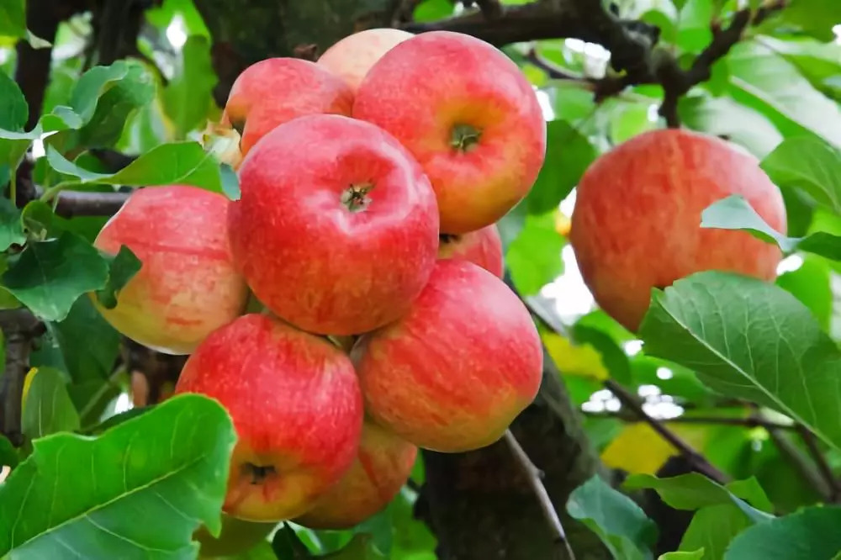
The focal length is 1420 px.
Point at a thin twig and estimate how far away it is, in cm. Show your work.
Pixel: (540, 492)
Opposite edges: (508, 430), (573, 559)
Size in pixels = √((573 − 508)² + (559 − 430)²) = 144 px
Physical size ≈ 5.9 cm
Depth = focal length × physical size ÷ size in pixels = 1420 × 5.9 ÷ 144 = 58.2 cm
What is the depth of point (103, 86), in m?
0.512
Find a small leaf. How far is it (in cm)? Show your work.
Pixel: (693, 493)
Opposite edges: (626, 479), (770, 516)
Size in pixels = √((770 − 626)² + (516 − 479)²) = 149 px
Physical size ≈ 6.0 cm
Depth = focal length × physical size ÷ size in pixels = 1420 × 6.0 ÷ 149 = 57.2 cm
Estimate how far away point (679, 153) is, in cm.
64.7
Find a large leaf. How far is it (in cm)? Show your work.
Pixel: (190, 87)
Opposite edges: (179, 138), (200, 35)
Size in pixels = √((200 − 179)² + (138 − 35)²) = 105 px
Physical size ≈ 5.7 cm
Depth = focal length × physical size ÷ size in pixels = 1420 × 5.7 ÷ 105 = 77.1 cm
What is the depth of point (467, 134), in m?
0.504
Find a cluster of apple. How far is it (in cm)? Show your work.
Pixel: (348, 272)
Opposite edges: (267, 520), (429, 33)
Size in pixels = √((429 − 267)² + (520 − 33)²) = 513 px
Physical size ≈ 17.6 cm
Depth = focal length × physical size ÷ size in pixels = 1420 × 17.6 ÷ 513 = 48.7 cm
